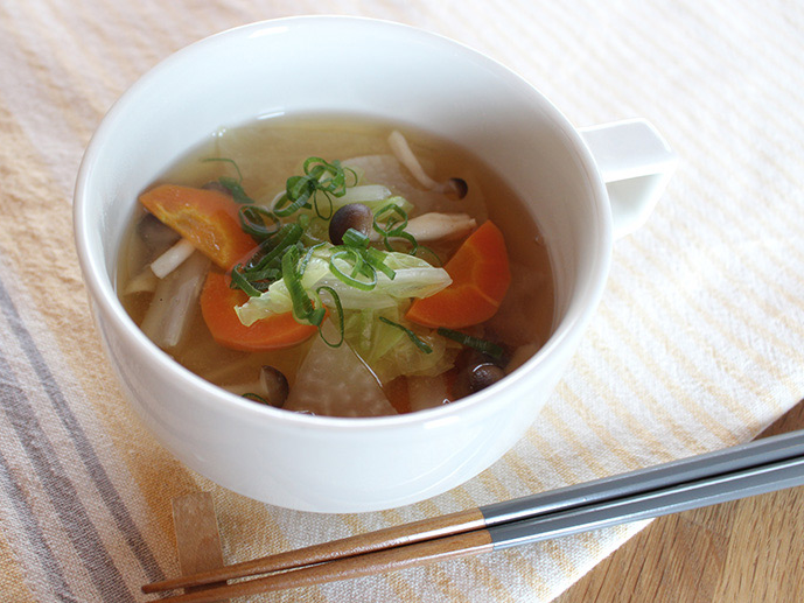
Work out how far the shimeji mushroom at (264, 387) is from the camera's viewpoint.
Around 27.7 centimeters.

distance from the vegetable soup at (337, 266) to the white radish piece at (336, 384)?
Around 2.7 centimeters.

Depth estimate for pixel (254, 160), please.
Around 32.4 centimeters.

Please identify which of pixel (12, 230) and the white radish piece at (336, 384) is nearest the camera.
The white radish piece at (336, 384).

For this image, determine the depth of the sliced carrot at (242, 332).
Around 28.4 centimeters.

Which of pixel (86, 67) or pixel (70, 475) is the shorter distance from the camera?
Pixel (70, 475).

